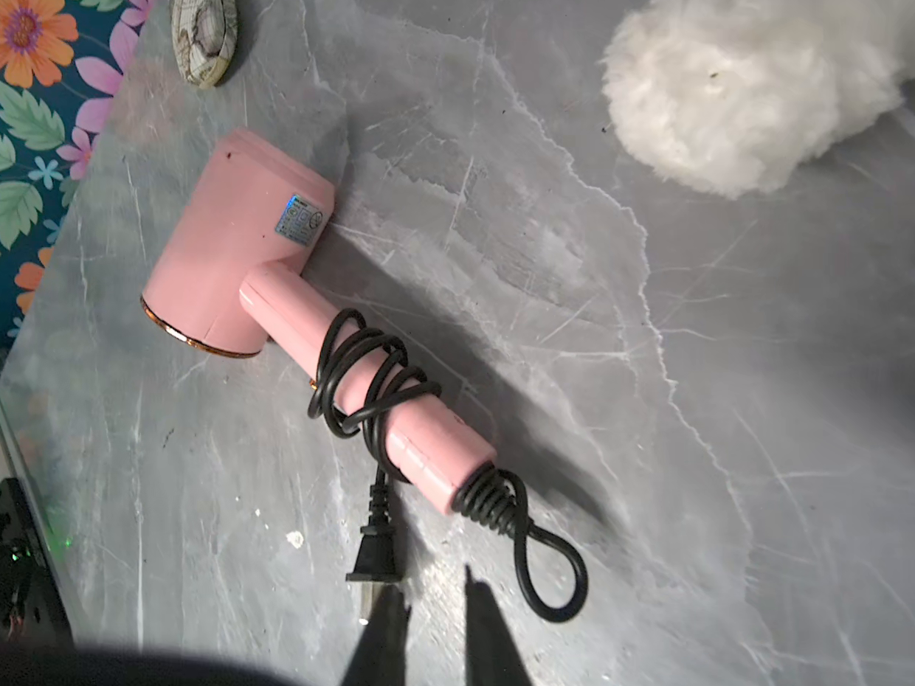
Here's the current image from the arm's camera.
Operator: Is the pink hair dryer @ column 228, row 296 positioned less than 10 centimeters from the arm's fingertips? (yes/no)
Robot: no
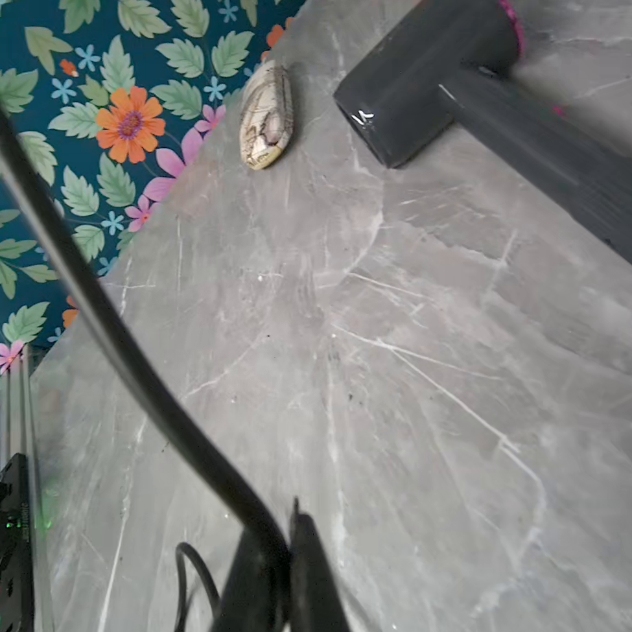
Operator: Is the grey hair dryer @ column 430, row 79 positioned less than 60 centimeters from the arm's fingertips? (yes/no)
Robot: yes
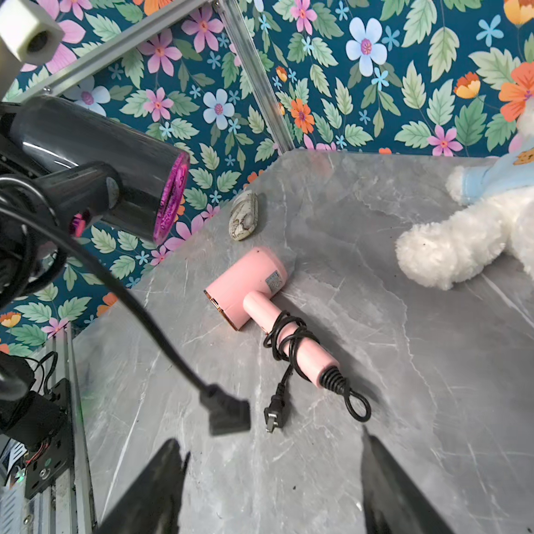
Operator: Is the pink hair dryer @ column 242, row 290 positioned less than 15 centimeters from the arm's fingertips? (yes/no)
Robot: no
